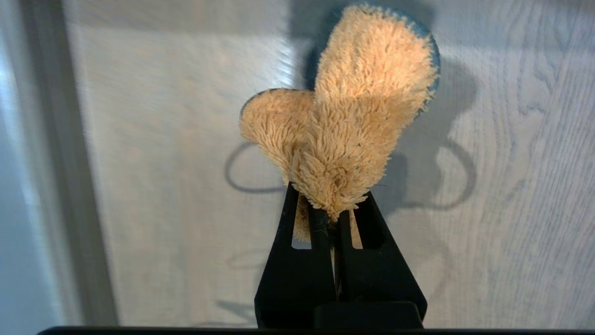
depth of the surface at (570, 131):
0.269 metres
estimated depth of the surface at (99, 137):
0.372 metres
straight-line distance the surface at (99, 137) to the surface at (210, 129):
0.149 metres
